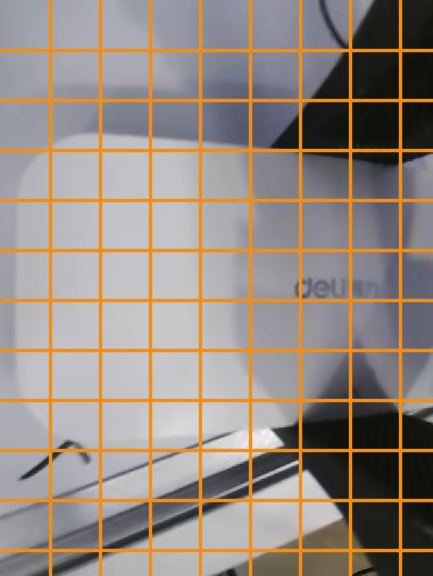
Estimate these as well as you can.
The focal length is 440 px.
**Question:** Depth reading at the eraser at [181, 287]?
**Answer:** That's 8.9 cm.

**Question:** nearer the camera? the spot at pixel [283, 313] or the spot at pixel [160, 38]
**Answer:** It looks like the spot at pixel [283, 313] is nearer.

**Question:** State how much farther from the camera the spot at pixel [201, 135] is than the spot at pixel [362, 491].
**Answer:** 5.4 cm behind.

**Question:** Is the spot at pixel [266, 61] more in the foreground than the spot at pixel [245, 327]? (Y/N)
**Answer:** N

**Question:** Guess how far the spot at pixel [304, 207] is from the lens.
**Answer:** Maybe 9.7 cm.

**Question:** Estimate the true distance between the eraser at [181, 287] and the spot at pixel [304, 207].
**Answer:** My estimate is 3.3 cm.

